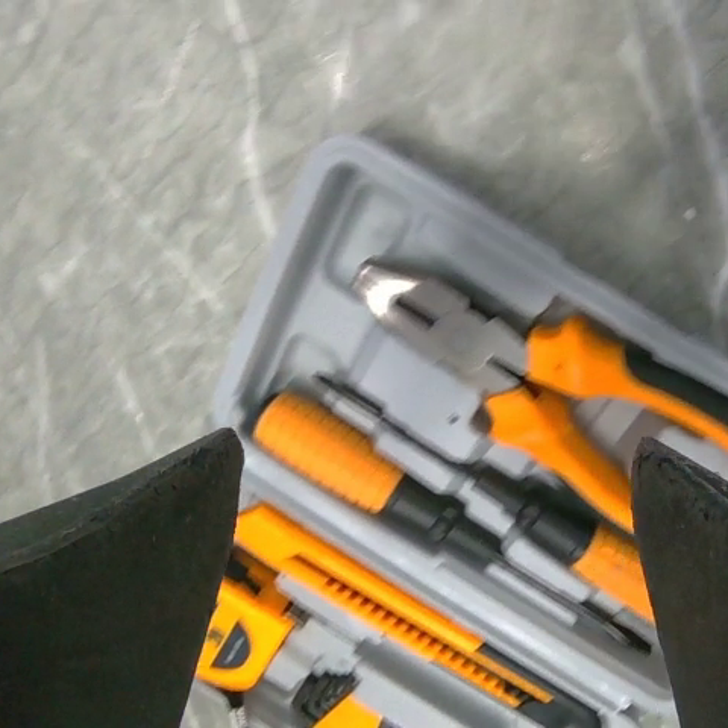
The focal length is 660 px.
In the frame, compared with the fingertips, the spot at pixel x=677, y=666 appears lower.
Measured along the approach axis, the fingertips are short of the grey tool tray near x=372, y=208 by 88 millimeters.
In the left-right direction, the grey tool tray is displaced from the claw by 23 millimeters to the left.
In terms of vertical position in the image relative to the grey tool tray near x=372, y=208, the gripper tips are further down.
